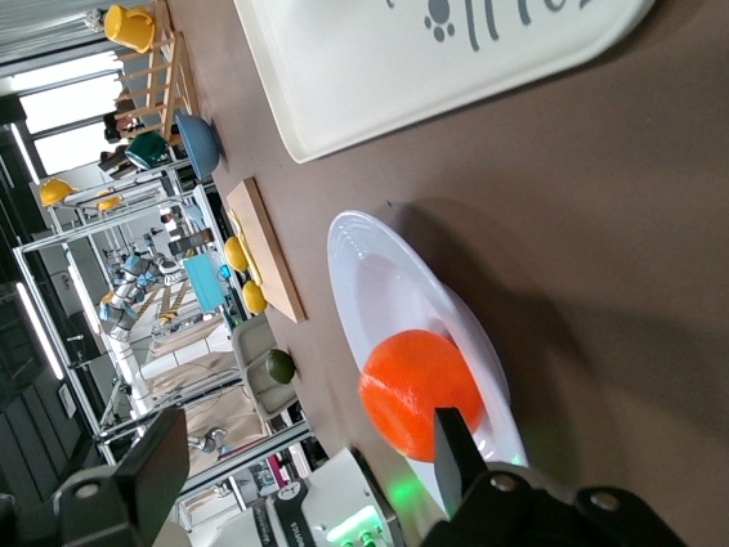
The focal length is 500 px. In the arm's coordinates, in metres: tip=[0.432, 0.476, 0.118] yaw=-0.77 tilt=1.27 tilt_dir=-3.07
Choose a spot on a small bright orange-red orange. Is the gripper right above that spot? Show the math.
Small bright orange-red orange: pixel (415, 373)
Spot straight below the gripper: (575, 294)
Error right in the image ~ -0.025 m
Error up in the image ~ -0.081 m
Image right, in the arm's axes = (cos(yaw), sin(yaw)) = (cos(-0.77), sin(-0.77)) = (0.718, -0.696)
Image up, in the arm's axes = (-sin(yaw), cos(yaw)) = (0.696, 0.718)
Move = error right * image right + error up * image up = -0.025 * (0.718, -0.696) + (-0.081) * (0.696, 0.718) = (-0.074, -0.041) m
Goal = tip + move = (0.432, 0.476) + (-0.074, -0.041) = (0.358, 0.435) m
Distance to move = sqrt((-0.074)**2 + (-0.041)**2) = 0.085 m
Lined up (within 0.02 m)? 0.085 >= 0.02, so no
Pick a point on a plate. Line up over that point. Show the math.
Plate: pixel (387, 290)
Spot straight below the gripper: (575, 294)
Error right in the image ~ -0.100 m
Error up in the image ~ -0.126 m
Image right, in the arm's axes = (cos(yaw), sin(yaw)) = (cos(-0.77), sin(-0.77)) = (0.718, -0.696)
Image up, in the arm's axes = (-sin(yaw), cos(yaw)) = (0.696, 0.718)
Move = error right * image right + error up * image up = -0.100 * (0.718, -0.696) + (-0.126) * (0.696, 0.718) = (-0.159, -0.021) m
Goal = tip + move = (0.432, 0.476) + (-0.159, -0.021) = (0.273, 0.455) m
Distance to move = sqrt((-0.159)**2 + (-0.021)**2) = 0.160 m
Lined up before the move (within 0.02 m)? 0.160 >= 0.02, so no
